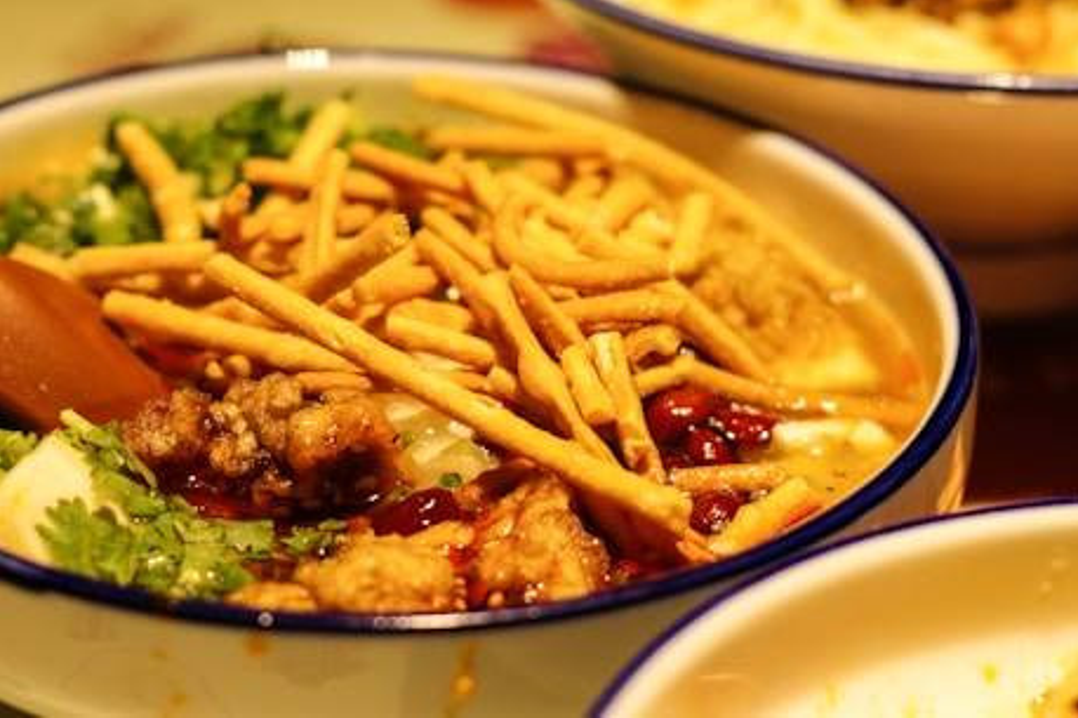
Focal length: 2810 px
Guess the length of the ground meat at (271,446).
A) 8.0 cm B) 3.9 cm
B) 3.9 cm
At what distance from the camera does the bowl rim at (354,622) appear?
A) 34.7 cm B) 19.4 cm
A) 34.7 cm
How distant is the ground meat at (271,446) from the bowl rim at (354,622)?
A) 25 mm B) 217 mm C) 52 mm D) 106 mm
C) 52 mm
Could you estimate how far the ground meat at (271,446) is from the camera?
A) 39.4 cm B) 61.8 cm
A) 39.4 cm
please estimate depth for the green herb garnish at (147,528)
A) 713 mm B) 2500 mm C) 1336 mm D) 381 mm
D) 381 mm
